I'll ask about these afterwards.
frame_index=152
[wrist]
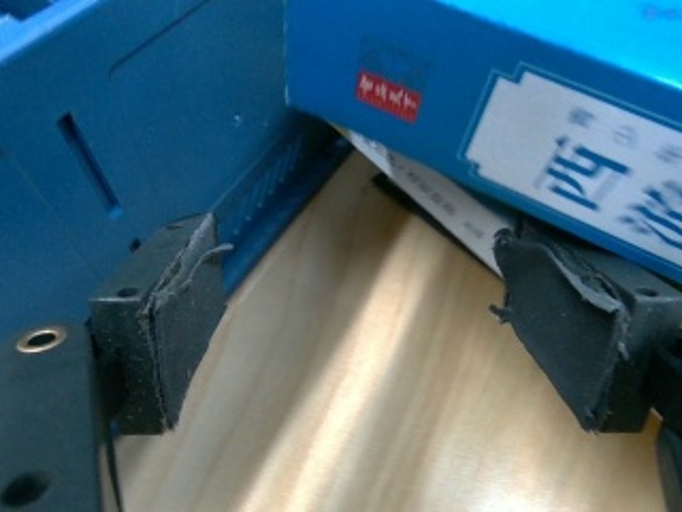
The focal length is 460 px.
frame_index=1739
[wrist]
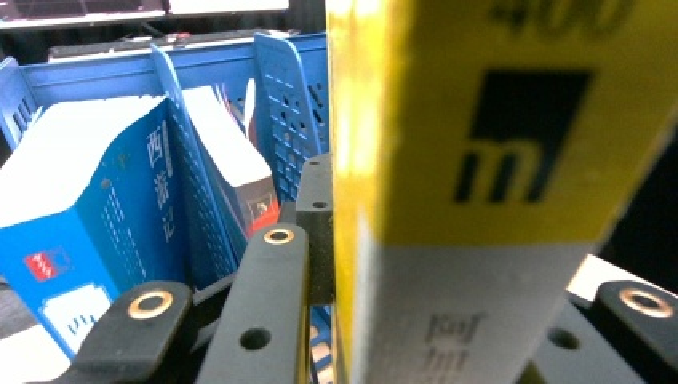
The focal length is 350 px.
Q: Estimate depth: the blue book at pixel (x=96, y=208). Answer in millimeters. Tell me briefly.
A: The depth is 141 mm.
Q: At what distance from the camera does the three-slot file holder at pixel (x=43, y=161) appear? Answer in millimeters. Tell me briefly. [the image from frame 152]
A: The depth is 76 mm.
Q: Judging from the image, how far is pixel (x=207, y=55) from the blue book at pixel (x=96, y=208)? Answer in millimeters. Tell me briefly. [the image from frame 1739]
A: It comes to 183 mm.
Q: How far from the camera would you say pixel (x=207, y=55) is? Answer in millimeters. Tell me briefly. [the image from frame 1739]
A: About 281 mm from the camera.
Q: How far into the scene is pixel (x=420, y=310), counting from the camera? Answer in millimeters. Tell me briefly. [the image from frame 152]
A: That's 149 mm.
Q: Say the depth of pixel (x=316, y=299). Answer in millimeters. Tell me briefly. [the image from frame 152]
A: The camera is 150 mm from pixel (x=316, y=299).
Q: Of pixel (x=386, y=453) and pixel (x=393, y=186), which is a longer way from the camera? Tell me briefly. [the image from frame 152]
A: I think pixel (x=393, y=186).
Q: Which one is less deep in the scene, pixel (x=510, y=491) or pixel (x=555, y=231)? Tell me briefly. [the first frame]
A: The nearer one is pixel (x=555, y=231).
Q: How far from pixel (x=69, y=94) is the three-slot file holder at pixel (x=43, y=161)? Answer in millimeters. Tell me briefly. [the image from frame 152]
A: I'd say 12 mm.
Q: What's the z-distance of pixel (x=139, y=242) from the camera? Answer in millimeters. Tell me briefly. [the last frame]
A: About 195 mm from the camera.
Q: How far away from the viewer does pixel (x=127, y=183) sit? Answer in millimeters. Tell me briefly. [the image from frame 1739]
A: Estimated at 189 mm.
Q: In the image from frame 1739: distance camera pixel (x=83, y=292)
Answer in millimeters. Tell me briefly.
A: About 133 mm from the camera.
